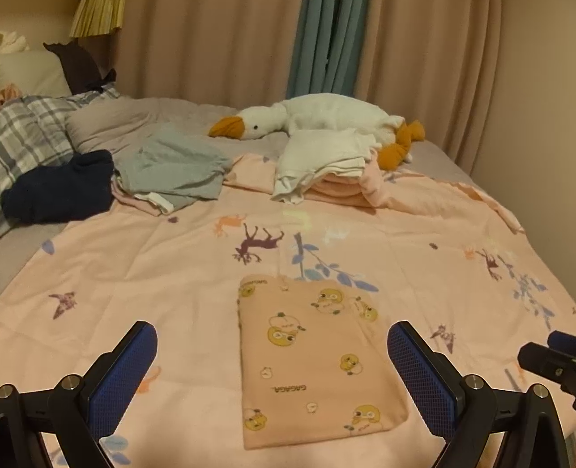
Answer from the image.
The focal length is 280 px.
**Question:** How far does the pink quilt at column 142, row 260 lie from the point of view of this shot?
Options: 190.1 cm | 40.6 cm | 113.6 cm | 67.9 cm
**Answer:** 40.6 cm

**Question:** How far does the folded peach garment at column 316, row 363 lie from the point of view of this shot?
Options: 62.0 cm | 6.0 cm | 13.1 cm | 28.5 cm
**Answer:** 28.5 cm

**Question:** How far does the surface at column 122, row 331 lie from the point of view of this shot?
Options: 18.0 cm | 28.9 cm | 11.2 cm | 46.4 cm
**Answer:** 28.9 cm

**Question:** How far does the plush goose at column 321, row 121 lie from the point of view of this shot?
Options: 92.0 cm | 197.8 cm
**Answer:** 92.0 cm

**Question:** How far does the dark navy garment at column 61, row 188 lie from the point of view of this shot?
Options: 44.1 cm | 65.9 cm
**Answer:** 44.1 cm

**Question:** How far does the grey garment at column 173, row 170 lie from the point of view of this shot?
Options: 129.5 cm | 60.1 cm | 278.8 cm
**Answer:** 60.1 cm

